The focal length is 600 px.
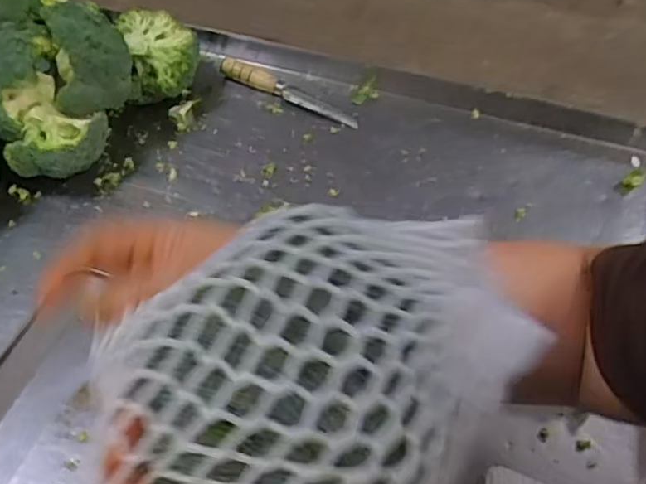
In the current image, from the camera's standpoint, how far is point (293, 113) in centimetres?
80.6

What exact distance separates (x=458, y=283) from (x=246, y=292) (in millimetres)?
78

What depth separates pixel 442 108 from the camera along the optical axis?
32.97 inches

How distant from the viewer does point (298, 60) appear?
868 mm

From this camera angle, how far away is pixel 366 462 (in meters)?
0.18

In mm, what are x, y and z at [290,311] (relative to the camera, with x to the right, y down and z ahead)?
(-11, 23, 195)

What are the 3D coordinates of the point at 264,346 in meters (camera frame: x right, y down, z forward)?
(-0.019, 0.033, 0.188)

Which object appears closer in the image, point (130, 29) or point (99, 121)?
point (99, 121)

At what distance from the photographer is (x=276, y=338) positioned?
0.622ft

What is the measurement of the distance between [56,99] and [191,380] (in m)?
0.58

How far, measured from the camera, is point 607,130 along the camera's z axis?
82.6 centimetres

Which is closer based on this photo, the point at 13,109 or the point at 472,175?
the point at 13,109

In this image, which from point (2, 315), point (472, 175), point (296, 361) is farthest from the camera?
point (472, 175)

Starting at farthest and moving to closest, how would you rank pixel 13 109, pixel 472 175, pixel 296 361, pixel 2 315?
pixel 472 175
pixel 13 109
pixel 2 315
pixel 296 361

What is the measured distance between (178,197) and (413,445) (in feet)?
1.86

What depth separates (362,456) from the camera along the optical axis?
181 mm

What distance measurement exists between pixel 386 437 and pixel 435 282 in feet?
0.21

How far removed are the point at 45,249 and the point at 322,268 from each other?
527 mm

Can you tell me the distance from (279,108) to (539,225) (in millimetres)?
354

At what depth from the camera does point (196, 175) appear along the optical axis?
2.410 feet

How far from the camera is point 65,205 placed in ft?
2.25

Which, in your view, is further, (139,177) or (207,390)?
(139,177)

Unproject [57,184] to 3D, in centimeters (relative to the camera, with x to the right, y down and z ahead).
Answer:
(-32.2, -7.1, 69.5)
